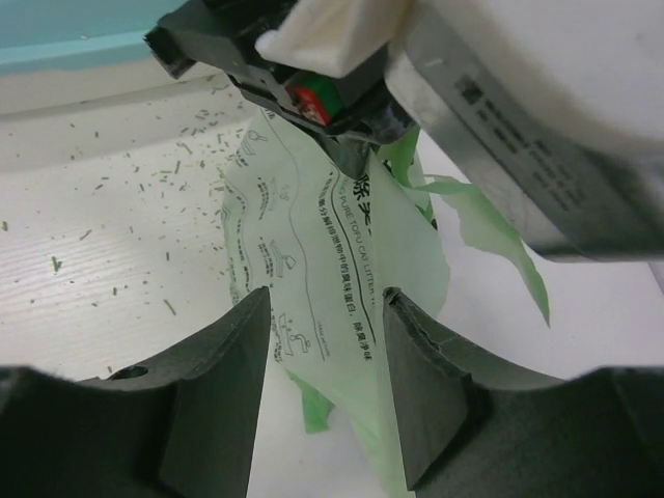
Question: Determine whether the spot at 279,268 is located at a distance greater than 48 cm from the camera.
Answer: No

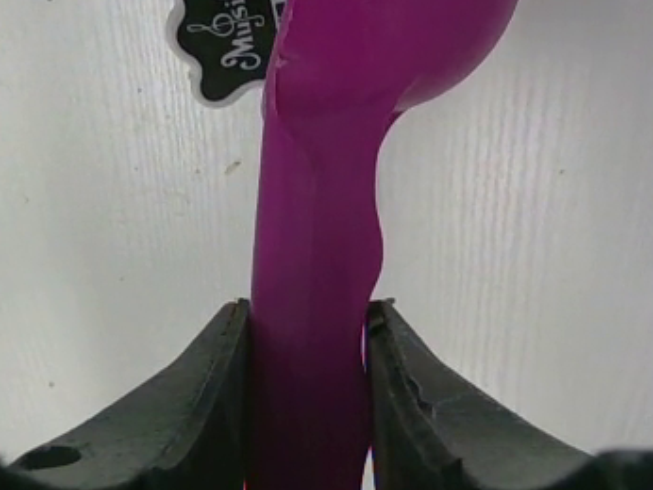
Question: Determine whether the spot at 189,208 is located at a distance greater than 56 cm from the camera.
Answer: No

